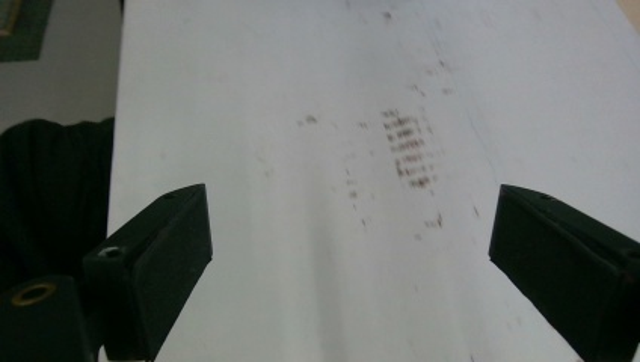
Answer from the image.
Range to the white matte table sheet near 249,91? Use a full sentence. The camera sees the white matte table sheet near 249,91 at a depth of 0.289 m.
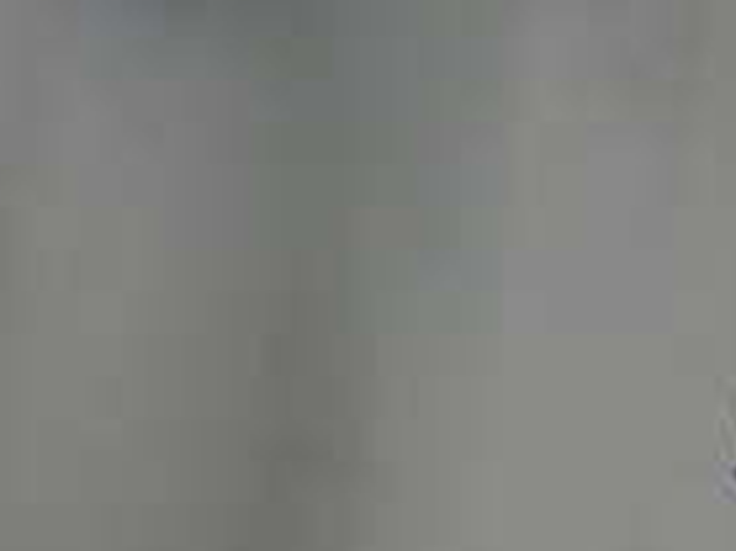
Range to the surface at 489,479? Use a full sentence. The camera sees the surface at 489,479 at a depth of 0.194 m.
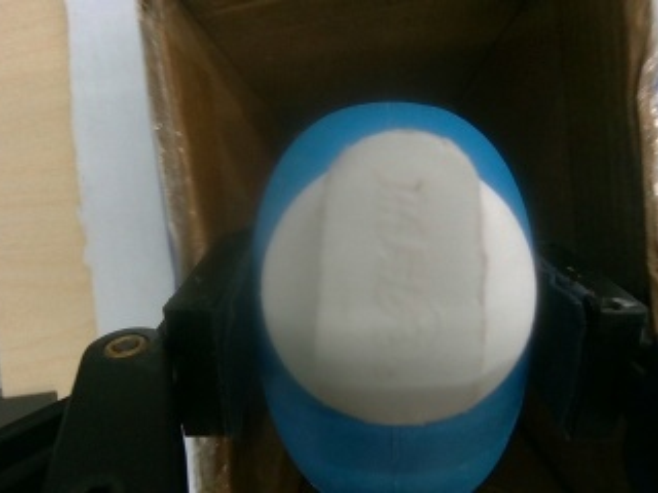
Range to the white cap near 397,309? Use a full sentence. The camera sees the white cap near 397,309 at a depth of 0.069 m.
